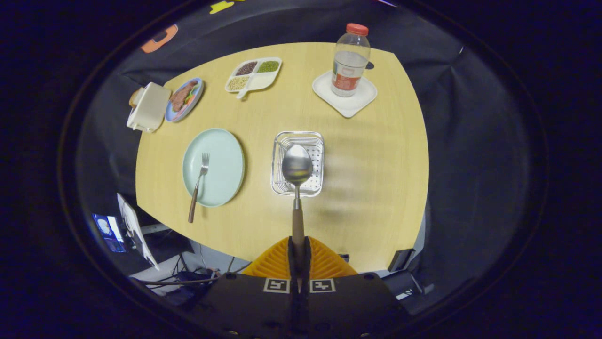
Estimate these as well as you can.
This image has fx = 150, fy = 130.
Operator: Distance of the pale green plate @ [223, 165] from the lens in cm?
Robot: 31.6 cm.
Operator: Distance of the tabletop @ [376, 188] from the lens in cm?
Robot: 27.9 cm.
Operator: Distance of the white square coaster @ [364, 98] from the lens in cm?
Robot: 29.1 cm.
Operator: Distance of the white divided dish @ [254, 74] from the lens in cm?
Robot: 32.5 cm.
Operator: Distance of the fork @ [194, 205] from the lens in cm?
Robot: 28.2 cm.
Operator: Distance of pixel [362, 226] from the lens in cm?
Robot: 27.6 cm.
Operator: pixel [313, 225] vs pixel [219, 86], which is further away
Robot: The farther one is pixel [219, 86].
